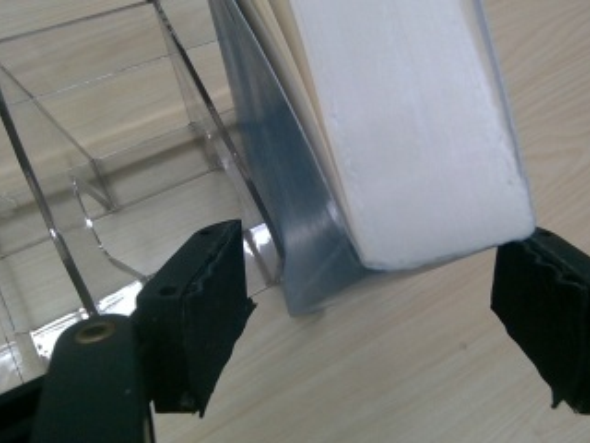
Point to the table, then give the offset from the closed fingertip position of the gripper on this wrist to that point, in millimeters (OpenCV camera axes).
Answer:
(585, 119), offset (261, -107, 249)

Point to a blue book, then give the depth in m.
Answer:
(401, 130), 0.094 m

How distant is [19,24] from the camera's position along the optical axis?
0.330m

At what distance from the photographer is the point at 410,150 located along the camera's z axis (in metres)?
0.094

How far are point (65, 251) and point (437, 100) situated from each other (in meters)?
0.150

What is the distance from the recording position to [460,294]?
12.01 inches

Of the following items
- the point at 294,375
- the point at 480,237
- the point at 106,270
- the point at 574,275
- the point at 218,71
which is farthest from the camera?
the point at 218,71

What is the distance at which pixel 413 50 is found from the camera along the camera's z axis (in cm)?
9.6

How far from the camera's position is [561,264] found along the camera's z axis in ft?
0.241

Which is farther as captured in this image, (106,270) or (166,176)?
(166,176)

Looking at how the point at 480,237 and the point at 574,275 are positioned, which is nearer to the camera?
the point at 574,275

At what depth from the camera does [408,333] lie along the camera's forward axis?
0.963ft

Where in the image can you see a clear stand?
(78, 185)

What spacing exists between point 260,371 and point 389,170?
8.77 inches

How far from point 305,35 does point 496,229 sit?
6.5cm

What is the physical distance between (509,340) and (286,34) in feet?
0.980

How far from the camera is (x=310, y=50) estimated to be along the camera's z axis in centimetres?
9.5

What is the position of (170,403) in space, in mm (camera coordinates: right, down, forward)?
(-22, 32, 73)

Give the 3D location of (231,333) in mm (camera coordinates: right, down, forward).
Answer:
(-14, 25, 91)

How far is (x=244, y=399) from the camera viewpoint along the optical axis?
273 mm
